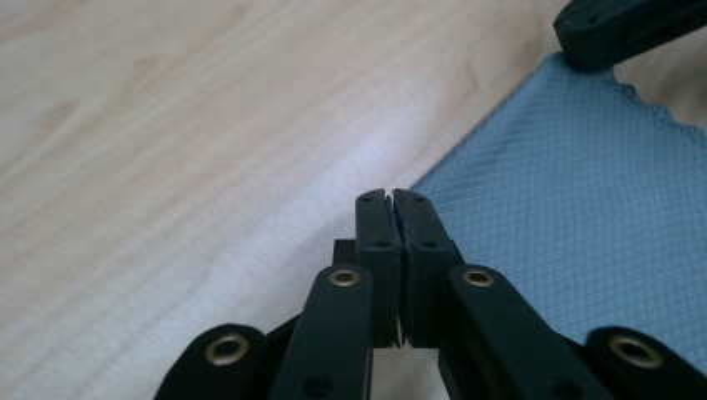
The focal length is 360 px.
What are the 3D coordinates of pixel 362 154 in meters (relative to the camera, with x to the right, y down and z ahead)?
(0.003, -0.017, 0.135)

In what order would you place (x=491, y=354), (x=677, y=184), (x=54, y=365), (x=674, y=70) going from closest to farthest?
(x=491, y=354) → (x=54, y=365) → (x=677, y=184) → (x=674, y=70)

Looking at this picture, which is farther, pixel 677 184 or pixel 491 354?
pixel 677 184

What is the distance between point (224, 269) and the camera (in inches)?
4.51

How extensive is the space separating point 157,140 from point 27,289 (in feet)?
0.203

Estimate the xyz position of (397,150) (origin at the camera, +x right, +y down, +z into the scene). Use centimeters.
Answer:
(1.6, -1.9, 13.5)

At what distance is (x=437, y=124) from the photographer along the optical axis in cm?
14.1

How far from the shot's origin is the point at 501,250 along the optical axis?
0.099 m

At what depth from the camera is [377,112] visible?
143 mm

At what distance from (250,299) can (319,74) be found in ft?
0.310

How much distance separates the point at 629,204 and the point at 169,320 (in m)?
0.156

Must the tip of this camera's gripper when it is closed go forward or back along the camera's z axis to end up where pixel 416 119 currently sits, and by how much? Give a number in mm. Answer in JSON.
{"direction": "forward", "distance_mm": 29}

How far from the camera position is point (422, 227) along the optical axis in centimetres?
8.3

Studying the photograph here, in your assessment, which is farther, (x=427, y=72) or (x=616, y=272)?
(x=427, y=72)

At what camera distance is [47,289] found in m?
0.111

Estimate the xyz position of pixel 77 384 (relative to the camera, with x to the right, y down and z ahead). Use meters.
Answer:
(-0.076, 0.051, 0.099)

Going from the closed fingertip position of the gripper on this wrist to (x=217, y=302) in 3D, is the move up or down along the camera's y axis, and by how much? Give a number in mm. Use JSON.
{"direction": "down", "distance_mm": 24}

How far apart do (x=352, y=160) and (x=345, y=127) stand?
0.015m

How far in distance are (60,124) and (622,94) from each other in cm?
22.2

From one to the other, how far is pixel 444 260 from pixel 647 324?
2.43 inches

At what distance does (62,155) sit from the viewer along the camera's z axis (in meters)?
0.132

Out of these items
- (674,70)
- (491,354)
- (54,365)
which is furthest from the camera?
(674,70)

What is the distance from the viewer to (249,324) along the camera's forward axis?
10.7 centimetres

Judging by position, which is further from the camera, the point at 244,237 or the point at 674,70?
the point at 674,70

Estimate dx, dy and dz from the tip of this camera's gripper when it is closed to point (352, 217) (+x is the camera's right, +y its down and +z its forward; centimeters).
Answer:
(-1.0, -0.2, 1.0)

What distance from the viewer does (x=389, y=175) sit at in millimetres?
131

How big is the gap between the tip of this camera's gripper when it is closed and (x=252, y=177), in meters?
0.051
